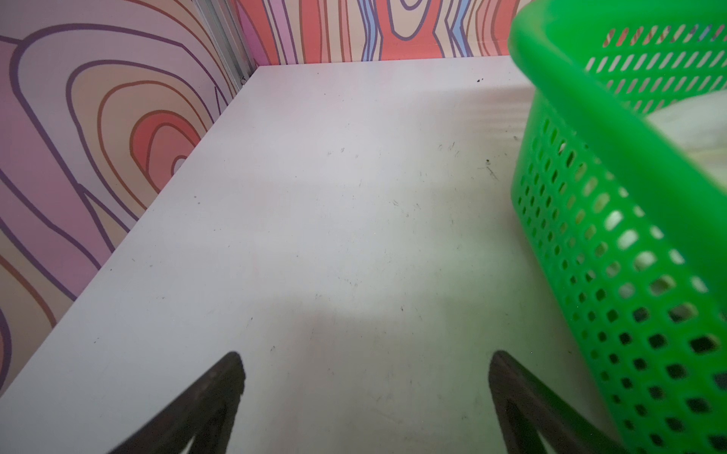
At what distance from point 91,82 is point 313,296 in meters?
0.281

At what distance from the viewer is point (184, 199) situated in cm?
23.8

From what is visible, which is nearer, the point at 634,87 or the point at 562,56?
the point at 562,56

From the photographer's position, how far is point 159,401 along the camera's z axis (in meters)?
0.144

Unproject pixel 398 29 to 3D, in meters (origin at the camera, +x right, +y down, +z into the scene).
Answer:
(0.046, -0.256, 0.360)

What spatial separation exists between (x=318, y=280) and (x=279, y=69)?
0.343 metres

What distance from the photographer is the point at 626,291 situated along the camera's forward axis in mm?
102

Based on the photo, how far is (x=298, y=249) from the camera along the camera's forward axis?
19.1 centimetres

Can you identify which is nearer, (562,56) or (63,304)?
(562,56)

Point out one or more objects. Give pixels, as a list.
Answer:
- basket (629, 235)

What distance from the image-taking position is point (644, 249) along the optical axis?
0.088 meters

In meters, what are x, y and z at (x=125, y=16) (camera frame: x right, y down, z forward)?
(-0.242, -0.194, 0.255)

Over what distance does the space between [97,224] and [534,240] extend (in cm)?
37.6

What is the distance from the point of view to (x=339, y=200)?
21.3cm

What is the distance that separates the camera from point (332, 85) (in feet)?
1.104

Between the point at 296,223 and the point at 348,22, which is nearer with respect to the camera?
the point at 296,223

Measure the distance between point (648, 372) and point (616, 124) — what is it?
86 mm

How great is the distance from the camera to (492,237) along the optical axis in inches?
6.99
